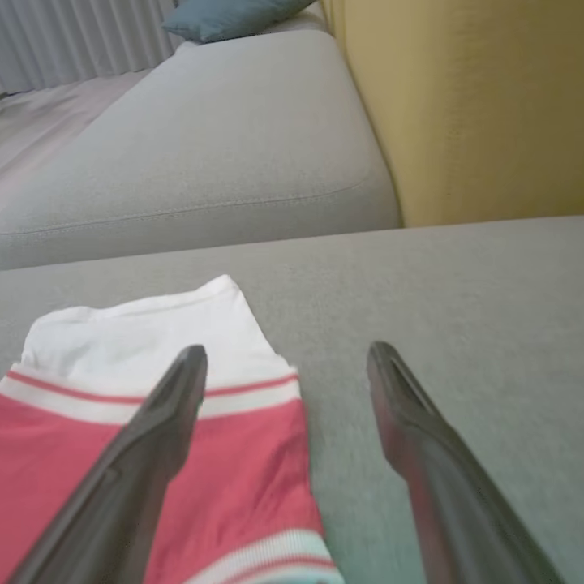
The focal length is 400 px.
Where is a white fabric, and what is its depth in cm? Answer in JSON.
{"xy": [109, 347], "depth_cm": 22.6}
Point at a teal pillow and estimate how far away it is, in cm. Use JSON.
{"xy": [206, 21], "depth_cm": 126.3}
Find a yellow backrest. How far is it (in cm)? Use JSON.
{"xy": [567, 106], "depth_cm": 32.6}
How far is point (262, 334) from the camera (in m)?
0.232
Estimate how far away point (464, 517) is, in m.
0.064
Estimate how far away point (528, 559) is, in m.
0.056
